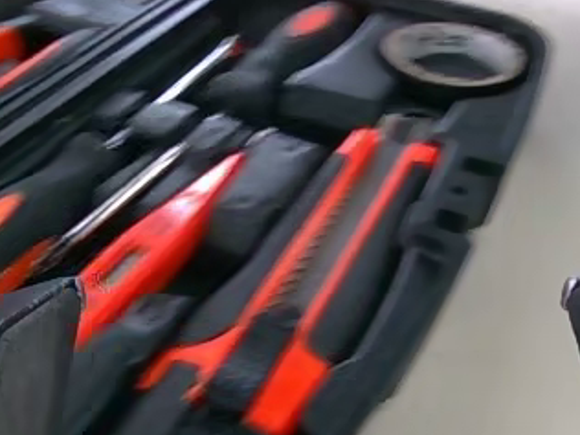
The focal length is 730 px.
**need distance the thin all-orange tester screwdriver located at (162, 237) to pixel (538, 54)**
15.3 cm.

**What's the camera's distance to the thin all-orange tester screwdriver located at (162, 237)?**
19.3 cm.

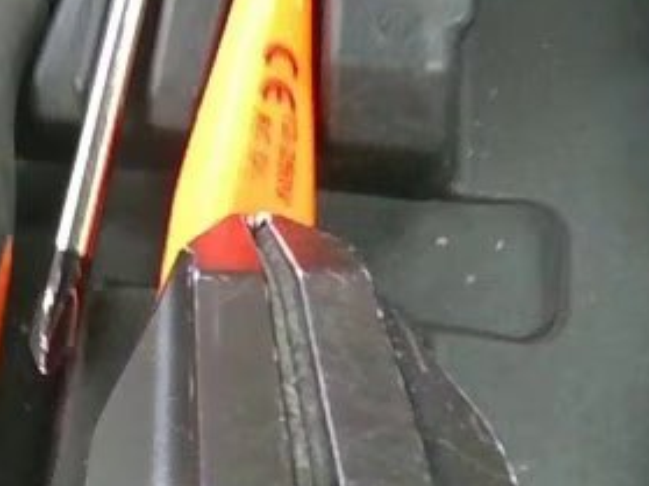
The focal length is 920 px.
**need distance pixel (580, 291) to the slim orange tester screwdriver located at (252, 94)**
5.2 cm.

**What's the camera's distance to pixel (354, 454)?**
6.8 cm.

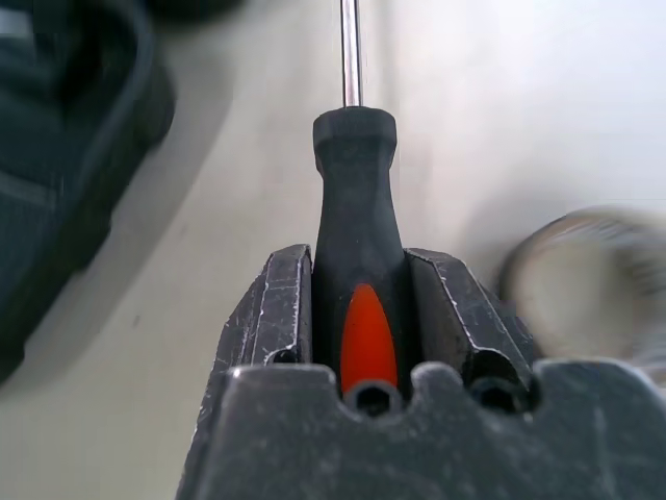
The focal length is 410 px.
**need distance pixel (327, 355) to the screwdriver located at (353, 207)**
3.3 cm.

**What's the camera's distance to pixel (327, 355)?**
7.6 cm.

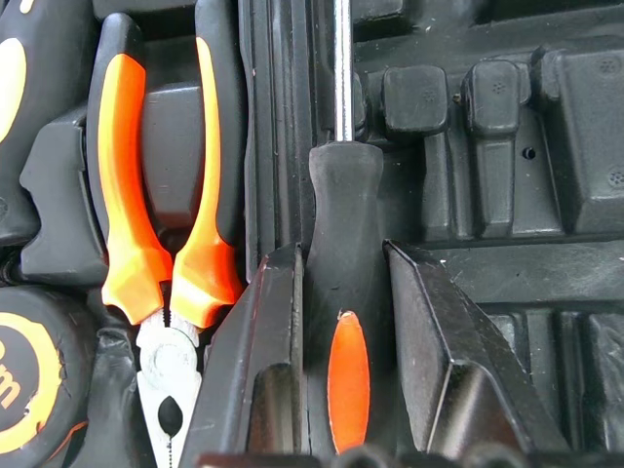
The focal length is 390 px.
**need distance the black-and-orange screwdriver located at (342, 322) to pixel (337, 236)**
2.4 cm.

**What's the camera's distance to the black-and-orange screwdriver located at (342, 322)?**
9.3 cm.

